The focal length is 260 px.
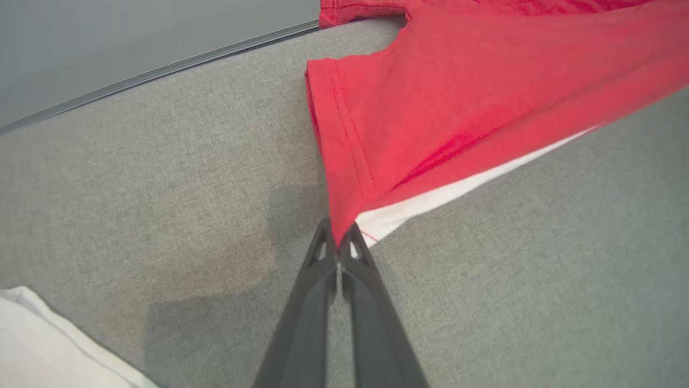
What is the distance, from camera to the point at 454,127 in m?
0.153

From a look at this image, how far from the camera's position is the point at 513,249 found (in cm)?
17.6

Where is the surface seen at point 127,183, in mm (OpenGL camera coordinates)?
(-123, 2, -151)

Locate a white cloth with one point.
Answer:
[33,334]

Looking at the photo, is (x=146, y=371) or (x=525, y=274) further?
(x=525, y=274)

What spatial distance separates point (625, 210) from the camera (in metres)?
0.202

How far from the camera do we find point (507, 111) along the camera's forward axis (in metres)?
0.165

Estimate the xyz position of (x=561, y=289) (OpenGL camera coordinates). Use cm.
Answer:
(15.1, -7.0, -17.8)

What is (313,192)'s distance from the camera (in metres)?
0.164

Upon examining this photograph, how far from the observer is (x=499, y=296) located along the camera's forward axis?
169mm

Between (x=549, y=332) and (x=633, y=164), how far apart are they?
0.166 meters

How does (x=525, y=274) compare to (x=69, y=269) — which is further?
(x=525, y=274)

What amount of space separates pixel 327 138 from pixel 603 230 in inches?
8.65

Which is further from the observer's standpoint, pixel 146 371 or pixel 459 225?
pixel 459 225

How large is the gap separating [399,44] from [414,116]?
0.063m

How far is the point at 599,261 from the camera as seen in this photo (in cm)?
18.8

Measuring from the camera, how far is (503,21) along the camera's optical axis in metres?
0.190

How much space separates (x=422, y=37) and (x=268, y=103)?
113 mm
